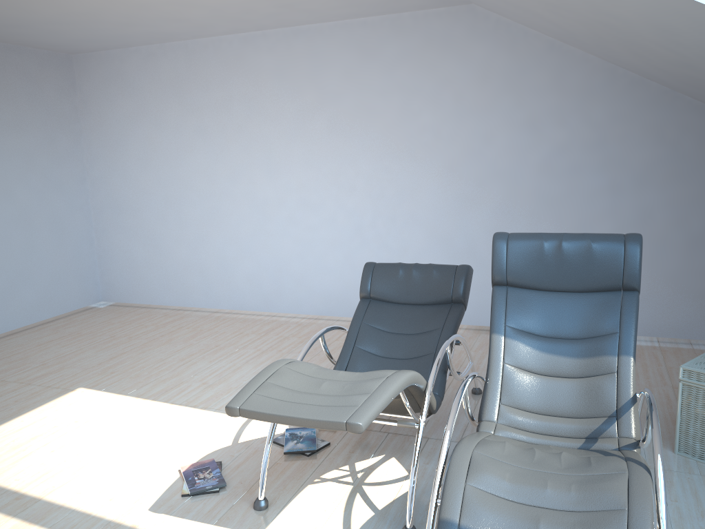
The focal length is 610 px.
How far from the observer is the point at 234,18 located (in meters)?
5.50

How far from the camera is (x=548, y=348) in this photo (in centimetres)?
302

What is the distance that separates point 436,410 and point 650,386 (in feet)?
6.38

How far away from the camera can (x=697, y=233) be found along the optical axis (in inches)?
197

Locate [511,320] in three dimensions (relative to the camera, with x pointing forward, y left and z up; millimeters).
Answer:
(3121, -815, -287)

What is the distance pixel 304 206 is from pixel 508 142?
6.92ft

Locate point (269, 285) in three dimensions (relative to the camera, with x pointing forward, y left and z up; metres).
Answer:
(6.58, 0.89, -0.23)

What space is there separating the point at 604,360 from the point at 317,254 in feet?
12.4

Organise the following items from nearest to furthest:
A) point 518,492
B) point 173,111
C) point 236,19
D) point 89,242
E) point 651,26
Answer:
point 518,492 < point 651,26 < point 236,19 < point 173,111 < point 89,242

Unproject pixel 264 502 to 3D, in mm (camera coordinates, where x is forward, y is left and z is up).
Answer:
(3009, 433, -1172)

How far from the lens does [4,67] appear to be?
20.2 ft

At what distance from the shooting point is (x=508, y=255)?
3.21m

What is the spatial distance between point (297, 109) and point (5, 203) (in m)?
3.13

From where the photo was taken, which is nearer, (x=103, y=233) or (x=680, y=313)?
(x=680, y=313)

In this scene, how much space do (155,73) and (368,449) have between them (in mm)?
4915

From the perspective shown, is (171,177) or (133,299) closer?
(171,177)

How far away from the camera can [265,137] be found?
6.27 m

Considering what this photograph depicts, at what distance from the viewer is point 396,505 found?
3.00 m

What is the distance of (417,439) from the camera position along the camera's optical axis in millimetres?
2849

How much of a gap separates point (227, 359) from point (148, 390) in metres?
0.81

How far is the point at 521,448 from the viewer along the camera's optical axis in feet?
8.33

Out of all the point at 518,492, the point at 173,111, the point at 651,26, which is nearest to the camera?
the point at 518,492
